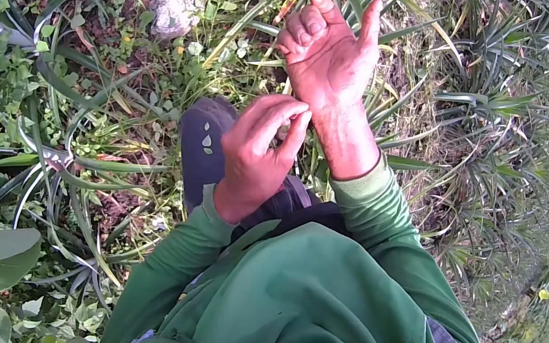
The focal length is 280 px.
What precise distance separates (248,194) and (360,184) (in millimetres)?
138

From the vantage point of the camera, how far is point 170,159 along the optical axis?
2.890 feet

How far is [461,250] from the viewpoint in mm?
1893

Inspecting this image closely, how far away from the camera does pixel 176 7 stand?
800 millimetres

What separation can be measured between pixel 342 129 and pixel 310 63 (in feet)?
0.272

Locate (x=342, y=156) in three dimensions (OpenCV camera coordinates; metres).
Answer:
(0.081, -0.016, 0.322)

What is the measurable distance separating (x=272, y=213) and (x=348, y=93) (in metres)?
0.436

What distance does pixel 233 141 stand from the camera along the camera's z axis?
0.899ft

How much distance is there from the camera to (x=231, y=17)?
0.939m

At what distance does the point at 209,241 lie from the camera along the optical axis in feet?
1.170

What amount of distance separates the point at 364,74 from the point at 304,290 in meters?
0.219

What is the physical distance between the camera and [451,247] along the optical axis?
1.803 metres

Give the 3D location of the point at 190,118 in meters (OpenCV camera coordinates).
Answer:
(-0.218, -0.135, 0.679)

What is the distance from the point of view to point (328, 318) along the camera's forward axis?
0.710 feet

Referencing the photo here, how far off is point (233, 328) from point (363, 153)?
23.3cm

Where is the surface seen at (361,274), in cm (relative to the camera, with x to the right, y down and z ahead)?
(8.1, 9.7, 23.4)

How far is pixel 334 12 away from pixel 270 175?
201 mm

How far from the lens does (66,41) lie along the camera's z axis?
0.769 meters
